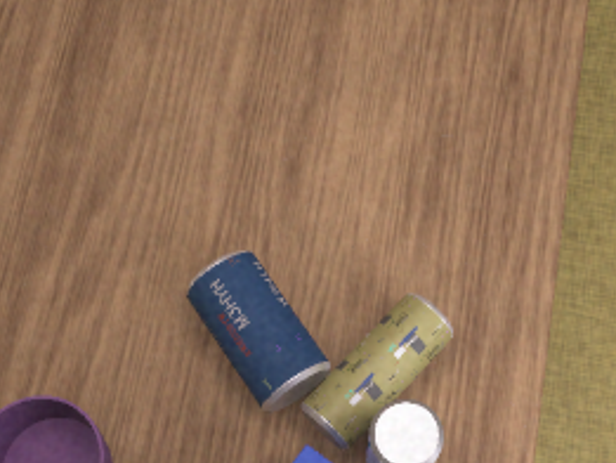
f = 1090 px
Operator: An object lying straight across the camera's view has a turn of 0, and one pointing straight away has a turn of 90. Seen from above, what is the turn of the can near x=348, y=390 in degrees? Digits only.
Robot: 46
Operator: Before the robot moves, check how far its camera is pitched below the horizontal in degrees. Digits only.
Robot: 70
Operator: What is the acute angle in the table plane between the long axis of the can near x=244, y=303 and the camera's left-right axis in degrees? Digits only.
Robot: 56
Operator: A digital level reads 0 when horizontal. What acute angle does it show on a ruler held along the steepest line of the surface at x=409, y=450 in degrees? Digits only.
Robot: 0
